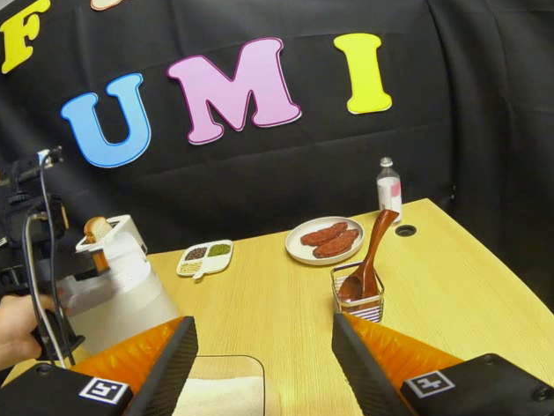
**Question:** How far are the spot at pixel (34, 116) and the spot at pixel (259, 100) from each other, in inches?
**Answer:** 31.9 in

**Question:** The spot at pixel (34, 116) is how far from the camera, in inches?
**Answer:** 26.3 in

**Question:** Say the depth of the spot at pixel (256, 347). Use inches.
**Answer:** 17.4 in

